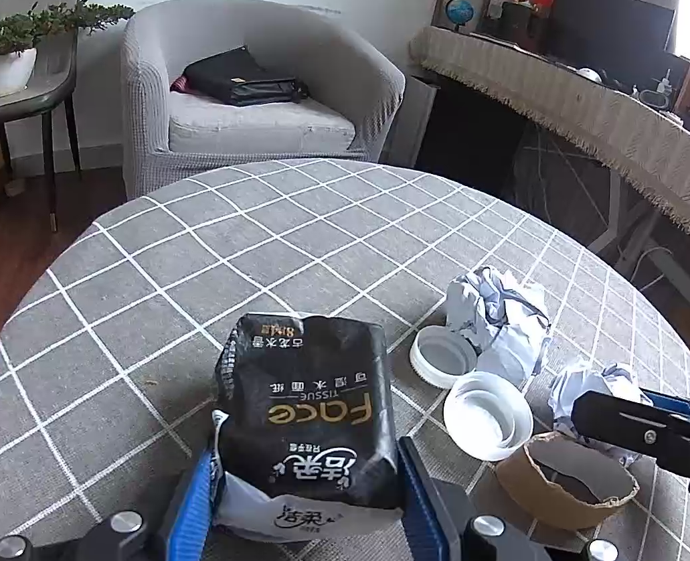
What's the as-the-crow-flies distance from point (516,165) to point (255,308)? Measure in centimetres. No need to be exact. about 171 cm
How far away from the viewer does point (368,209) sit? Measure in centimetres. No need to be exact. about 30 cm
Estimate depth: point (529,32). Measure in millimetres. about 1337 mm
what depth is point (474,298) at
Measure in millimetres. about 181 mm
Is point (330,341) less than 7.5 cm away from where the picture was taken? no
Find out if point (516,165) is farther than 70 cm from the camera yes
